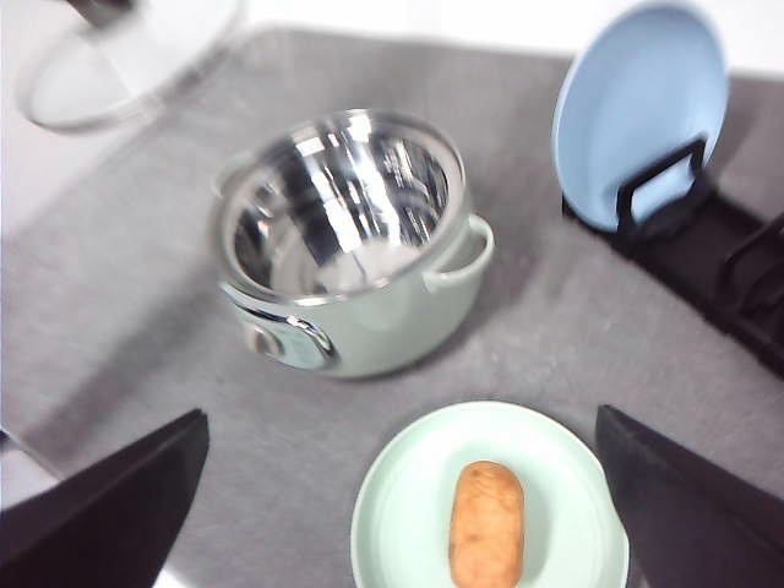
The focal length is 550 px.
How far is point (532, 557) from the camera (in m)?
0.403
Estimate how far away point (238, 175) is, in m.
0.550
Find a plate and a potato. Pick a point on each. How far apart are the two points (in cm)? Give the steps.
Plate: pixel (576, 538), depth: about 40.4 cm
Potato: pixel (485, 535), depth: about 37.7 cm
Difference in the image plane: about 7.1 cm
Depth difference = 40.4 - 37.7 = 2.7 cm
Total distance = sqrt(difference in the image plane^2 + depth difference^2) = sqrt(7.1^2 + 2.7^2) = 7.6 cm
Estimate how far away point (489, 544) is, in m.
0.374
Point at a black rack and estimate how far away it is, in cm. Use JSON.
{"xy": [703, 245], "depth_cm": 53.3}
